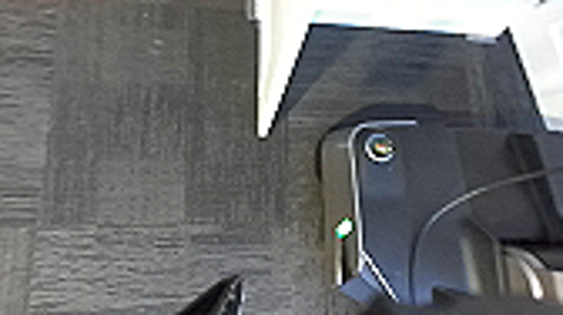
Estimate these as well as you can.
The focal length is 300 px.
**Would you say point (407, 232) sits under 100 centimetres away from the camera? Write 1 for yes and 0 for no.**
1

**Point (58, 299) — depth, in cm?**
68.4 centimetres

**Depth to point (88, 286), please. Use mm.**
698 millimetres

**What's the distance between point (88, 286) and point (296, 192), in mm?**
549 millimetres

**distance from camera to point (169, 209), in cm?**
75.7 centimetres

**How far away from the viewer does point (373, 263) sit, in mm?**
512 millimetres

